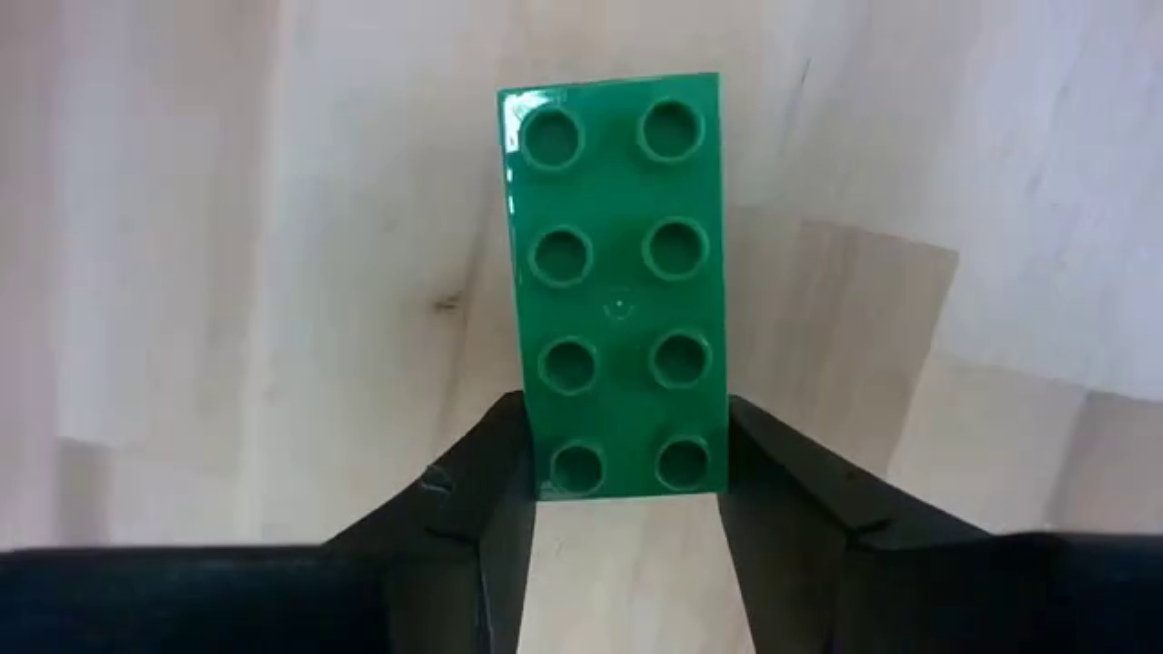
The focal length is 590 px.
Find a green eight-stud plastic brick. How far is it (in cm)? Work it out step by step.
Position in the image: (615, 282)
Endpoints: (608, 81), (634, 496)
Span in the image = sqrt((634 - 608)**2 + (496 - 81)**2) = 416 px
Real span ~ 5.9 cm
Distance = focal length * real span / span in the image = 590 * 5.9 / 416 = 8.4 cm
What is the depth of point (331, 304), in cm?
12.0
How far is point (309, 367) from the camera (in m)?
0.123
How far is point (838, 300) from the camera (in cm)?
11.0
